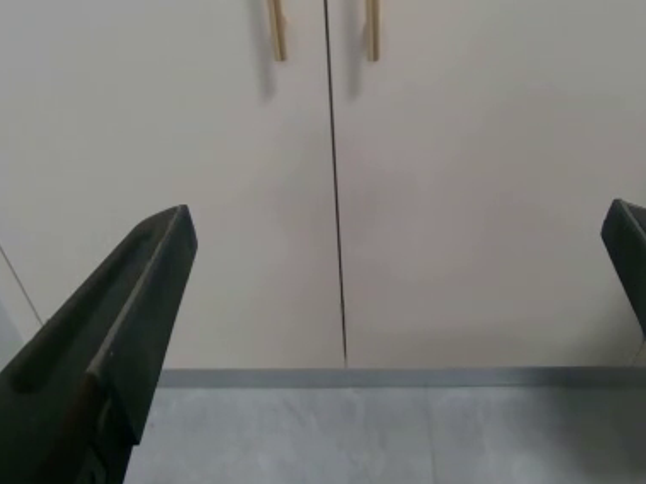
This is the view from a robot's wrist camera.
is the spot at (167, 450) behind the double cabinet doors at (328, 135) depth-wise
Yes
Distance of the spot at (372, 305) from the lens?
Roughly 69.1 centimetres
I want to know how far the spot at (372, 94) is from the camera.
Roughly 51.7 centimetres
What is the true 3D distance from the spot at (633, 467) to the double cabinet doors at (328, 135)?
Roughly 62.2 centimetres
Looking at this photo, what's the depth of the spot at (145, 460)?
Roughly 79.6 centimetres
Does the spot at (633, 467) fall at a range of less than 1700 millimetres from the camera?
Yes
